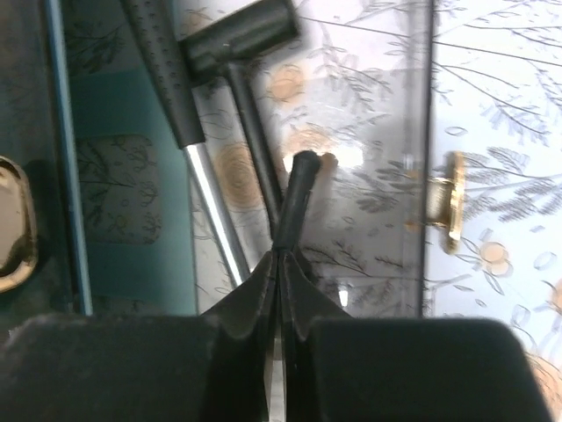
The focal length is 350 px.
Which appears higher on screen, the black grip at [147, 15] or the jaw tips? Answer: the black grip at [147, 15]
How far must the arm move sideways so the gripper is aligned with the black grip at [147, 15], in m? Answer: 0.059m to the left
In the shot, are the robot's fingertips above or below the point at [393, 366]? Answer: above
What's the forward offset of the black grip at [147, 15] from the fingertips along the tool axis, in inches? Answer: 3.3in
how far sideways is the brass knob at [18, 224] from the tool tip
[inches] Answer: 3.0in to the left
